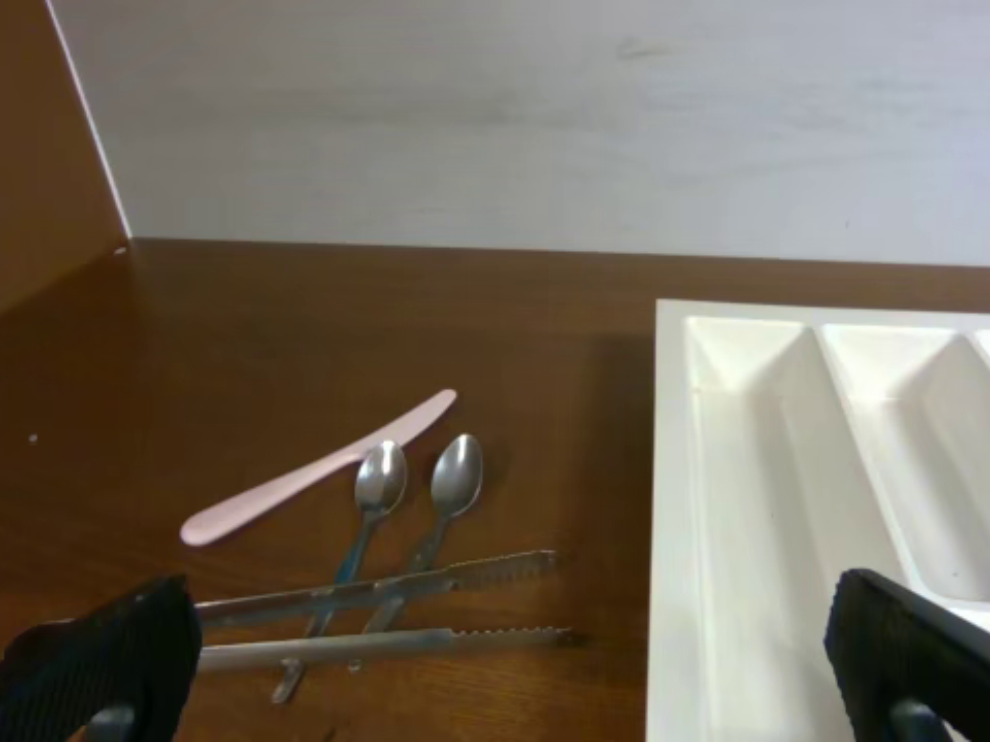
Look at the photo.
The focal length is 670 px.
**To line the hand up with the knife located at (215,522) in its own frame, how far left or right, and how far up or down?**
left by 15.7 centimeters / down by 14.9 centimeters

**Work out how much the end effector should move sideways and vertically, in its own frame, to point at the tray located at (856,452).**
right by 15.5 centimeters / down by 9.4 centimeters

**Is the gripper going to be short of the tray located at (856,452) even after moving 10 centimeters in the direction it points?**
yes

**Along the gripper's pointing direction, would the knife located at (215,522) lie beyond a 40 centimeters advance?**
no

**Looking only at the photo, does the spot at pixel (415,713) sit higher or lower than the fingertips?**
lower

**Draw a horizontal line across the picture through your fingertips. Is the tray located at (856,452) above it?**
yes

